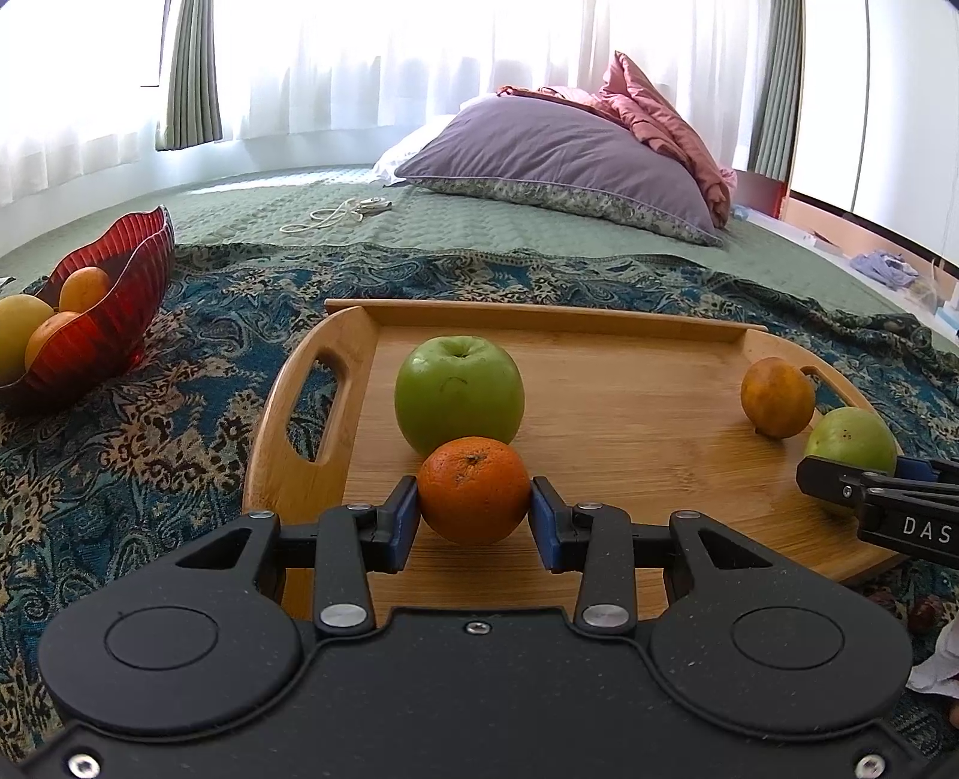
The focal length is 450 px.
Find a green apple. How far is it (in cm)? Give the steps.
Pixel: (457, 385)
Endpoints: (394, 402), (522, 382)
Size in pixels = sqrt((522 - 394)**2 + (402 - 382)**2) = 130 px
Actual size ~ 5.4 cm
Depth = focal length * actual size / size in pixels = 450 * 5.4 / 130 = 18.7 cm
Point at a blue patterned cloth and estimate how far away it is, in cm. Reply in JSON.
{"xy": [108, 482], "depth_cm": 16.8}
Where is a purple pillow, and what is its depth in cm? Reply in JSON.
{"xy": [514, 150], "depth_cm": 81.9}
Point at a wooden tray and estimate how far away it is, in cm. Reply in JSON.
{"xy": [634, 420], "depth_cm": 24.2}
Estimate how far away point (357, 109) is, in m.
1.297
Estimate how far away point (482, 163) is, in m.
0.835
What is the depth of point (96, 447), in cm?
18.4
